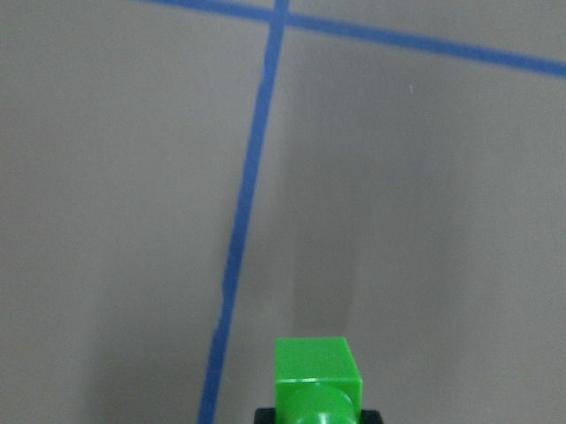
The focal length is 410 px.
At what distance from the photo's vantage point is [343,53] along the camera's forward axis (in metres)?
0.277

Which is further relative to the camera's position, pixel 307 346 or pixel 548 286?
pixel 548 286

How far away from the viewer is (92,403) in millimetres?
255

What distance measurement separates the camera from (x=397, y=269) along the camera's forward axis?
26.4cm

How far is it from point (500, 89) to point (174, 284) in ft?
0.829

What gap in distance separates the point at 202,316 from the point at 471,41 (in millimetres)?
257

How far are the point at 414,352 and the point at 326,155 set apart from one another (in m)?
0.139

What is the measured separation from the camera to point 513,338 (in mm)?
261

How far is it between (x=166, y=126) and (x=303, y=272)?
0.433 feet

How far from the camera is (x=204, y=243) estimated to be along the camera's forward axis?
265mm

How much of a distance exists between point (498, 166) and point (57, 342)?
0.307 meters

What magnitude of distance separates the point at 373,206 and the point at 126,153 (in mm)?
166

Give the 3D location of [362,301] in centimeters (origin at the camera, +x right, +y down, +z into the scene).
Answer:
(5.0, 5.8, 26.2)

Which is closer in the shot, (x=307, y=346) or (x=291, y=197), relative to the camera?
(x=307, y=346)

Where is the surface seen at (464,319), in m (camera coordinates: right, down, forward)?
(0.116, 0.070, 0.262)

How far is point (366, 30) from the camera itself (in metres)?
0.278

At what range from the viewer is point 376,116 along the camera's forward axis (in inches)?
10.75

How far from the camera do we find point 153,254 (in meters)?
0.264

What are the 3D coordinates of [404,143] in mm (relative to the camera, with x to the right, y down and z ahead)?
(80, -45, 272)

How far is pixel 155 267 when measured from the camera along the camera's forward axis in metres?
0.263
